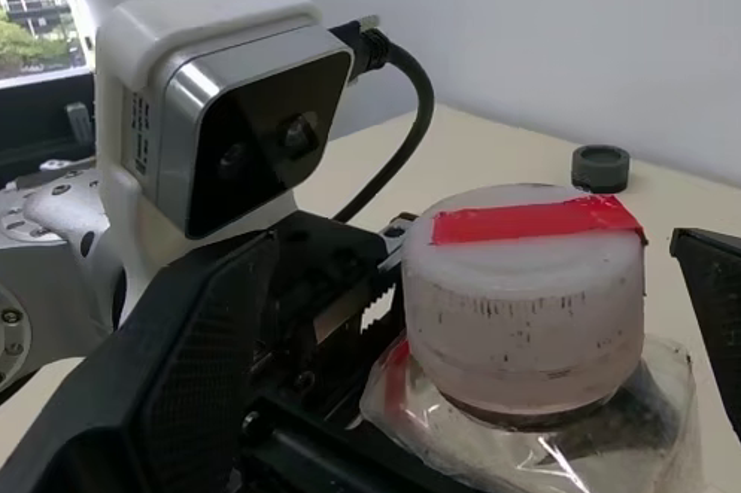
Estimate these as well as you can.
- Would a 3 in slot accommodate the cap at (525,285) widthwise?
(A) Yes
(B) No
- (A)
- Depth of the cap at (525,285) from the viewer?
(A) 3.2 in
(B) 1.9 in
(C) 9.6 in
(D) 5.6 in
- (A)
